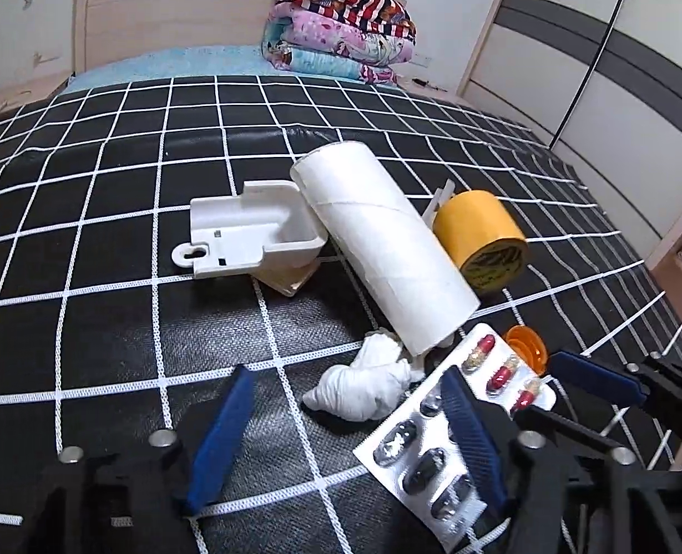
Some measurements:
Operator: Guess how far the orange cap seen at x=527, y=345 is from the lens. Give it in cm.
Robot: In camera coordinates, the orange cap seen at x=527, y=345 has a depth of 16.1 centimeters.
Operator: Can you tell if the yellow tape roll seen at x=483, y=239 is closer to the camera than the white paper roll seen at x=383, y=250? Reply YES or NO.
Robot: NO.
Operator: is the crumpled tissue seen at x=366, y=389 further away than 9 centimeters from cam
Reply YES or NO.
Robot: YES.
Operator: How far back from the lens is the black checked bed cover seen at x=61, y=250? Give it in cm.
Robot: The black checked bed cover seen at x=61, y=250 lies at roughly 13.5 centimeters from the camera.
